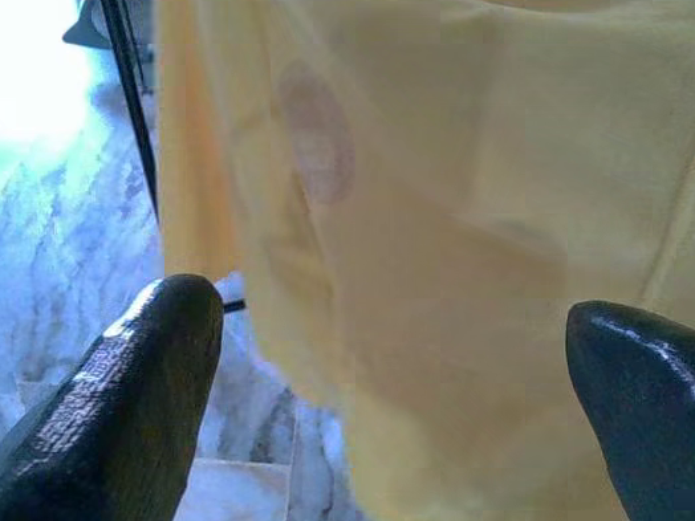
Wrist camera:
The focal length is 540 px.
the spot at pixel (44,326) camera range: 886 mm.
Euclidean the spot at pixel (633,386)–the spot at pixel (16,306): 1019 mm.
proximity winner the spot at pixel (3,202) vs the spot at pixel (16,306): The spot at pixel (16,306).
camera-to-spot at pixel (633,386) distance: 78 mm.
